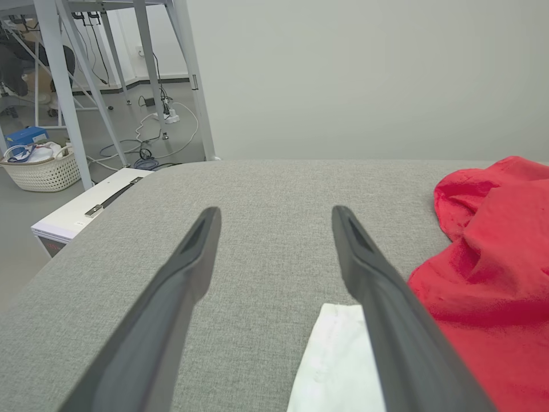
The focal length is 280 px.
distance camera to pixel (115, 262)	28.8 cm
measured depth of pixel (129, 246)	30.7 cm
distance camera to pixel (3, 90)	203.2 cm
pixel (70, 288)/pixel (52, 343) closer to camera	pixel (52, 343)
farther target (pixel (251, 398), pixel (266, 106))	pixel (266, 106)
measured distance pixel (3, 90) to pixel (129, 246)	281.7 cm
